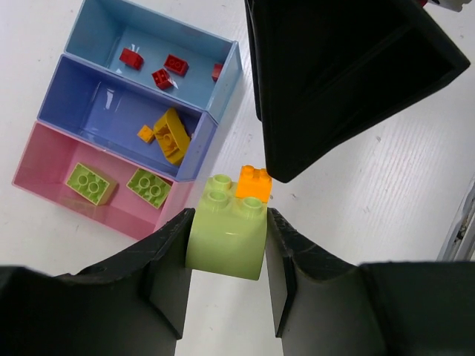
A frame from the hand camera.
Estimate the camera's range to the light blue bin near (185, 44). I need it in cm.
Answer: 33.7 cm, roughly.
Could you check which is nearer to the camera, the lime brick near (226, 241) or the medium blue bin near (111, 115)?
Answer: Should be the lime brick.
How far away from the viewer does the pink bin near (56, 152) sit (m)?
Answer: 0.339 m, roughly.
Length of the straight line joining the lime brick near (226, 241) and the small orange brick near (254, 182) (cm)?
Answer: approx 3.4 cm
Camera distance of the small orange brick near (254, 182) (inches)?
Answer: I'd estimate 5.4 in.
